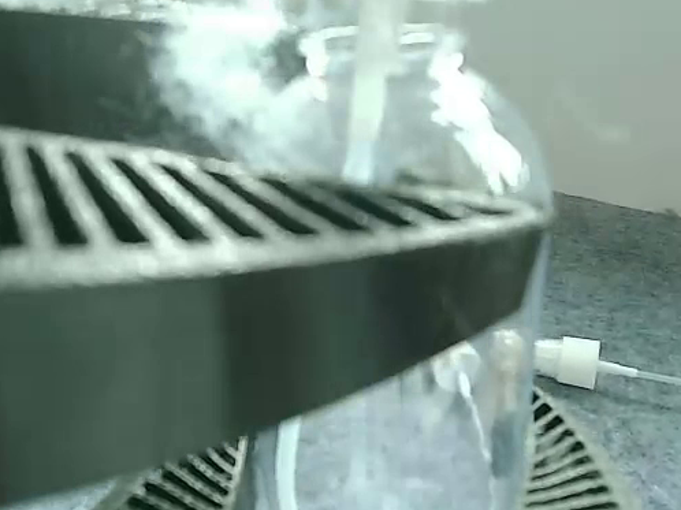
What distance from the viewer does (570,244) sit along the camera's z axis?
0.405 metres

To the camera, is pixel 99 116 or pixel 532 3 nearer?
pixel 99 116

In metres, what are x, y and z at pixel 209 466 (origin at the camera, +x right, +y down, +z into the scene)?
(-0.021, 0.034, 0.098)

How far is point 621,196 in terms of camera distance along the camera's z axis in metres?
0.446

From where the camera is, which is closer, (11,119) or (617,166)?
(11,119)

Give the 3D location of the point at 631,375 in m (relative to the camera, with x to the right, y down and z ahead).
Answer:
(0.143, 0.059, 0.301)

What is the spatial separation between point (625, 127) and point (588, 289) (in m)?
0.132

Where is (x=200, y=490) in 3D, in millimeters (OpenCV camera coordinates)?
(-21, 36, 94)

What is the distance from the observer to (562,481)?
9.1 centimetres

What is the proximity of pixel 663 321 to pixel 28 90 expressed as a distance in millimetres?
338

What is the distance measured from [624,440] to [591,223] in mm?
196

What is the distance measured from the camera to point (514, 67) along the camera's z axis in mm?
439

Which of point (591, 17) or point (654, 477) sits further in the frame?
point (591, 17)

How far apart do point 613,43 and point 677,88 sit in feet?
0.164

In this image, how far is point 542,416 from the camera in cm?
10.5

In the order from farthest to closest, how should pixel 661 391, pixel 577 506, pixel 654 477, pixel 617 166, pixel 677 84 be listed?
pixel 617 166
pixel 677 84
pixel 661 391
pixel 654 477
pixel 577 506

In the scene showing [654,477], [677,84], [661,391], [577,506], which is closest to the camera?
[577,506]

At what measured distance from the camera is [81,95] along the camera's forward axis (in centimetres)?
9.1

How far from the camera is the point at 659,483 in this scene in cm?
24.9

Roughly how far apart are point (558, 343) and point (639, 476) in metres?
0.068

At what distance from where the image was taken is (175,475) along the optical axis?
0.312 ft

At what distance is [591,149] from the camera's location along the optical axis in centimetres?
44.1
